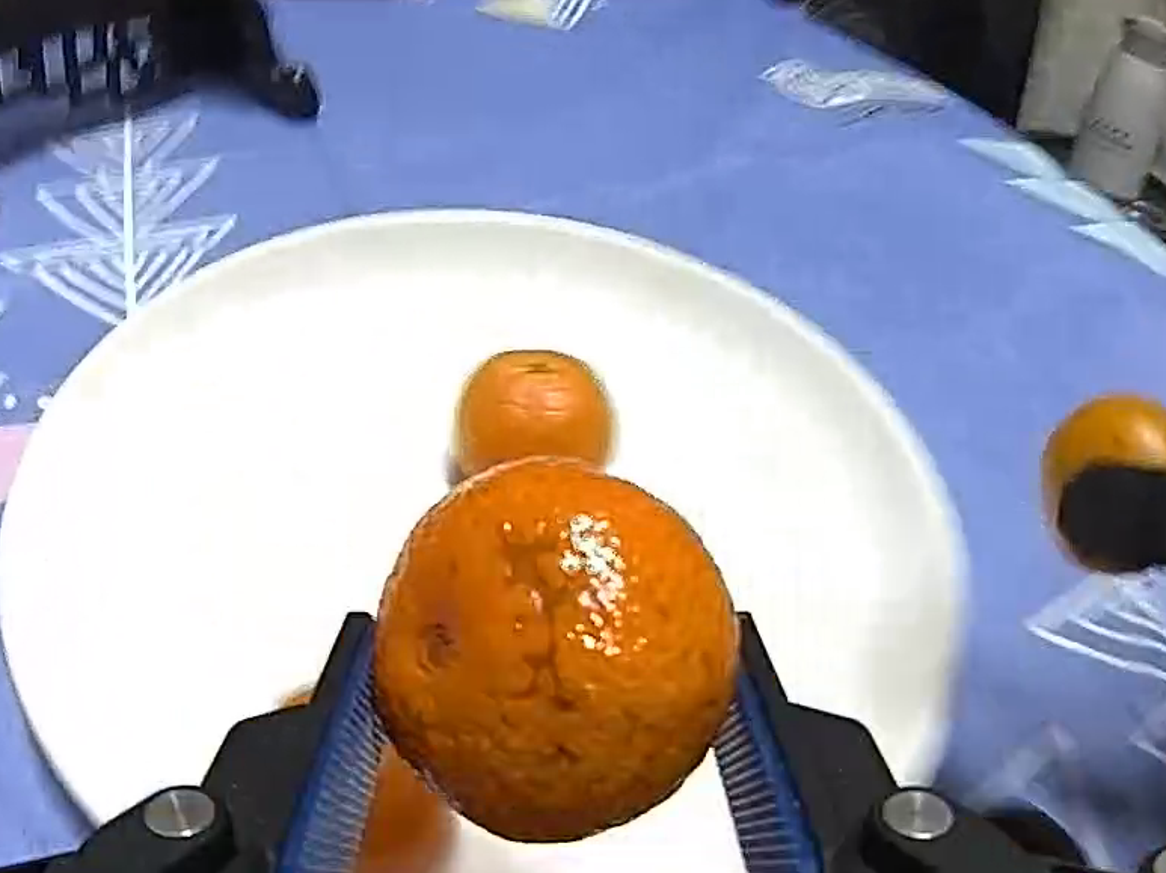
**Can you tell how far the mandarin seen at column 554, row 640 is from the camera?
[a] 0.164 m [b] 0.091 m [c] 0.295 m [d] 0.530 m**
b

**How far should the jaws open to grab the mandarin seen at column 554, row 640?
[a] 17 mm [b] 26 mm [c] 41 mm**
c

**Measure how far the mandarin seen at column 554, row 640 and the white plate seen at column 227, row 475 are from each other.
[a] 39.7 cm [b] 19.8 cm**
b

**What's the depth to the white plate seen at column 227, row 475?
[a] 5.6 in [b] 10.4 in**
b

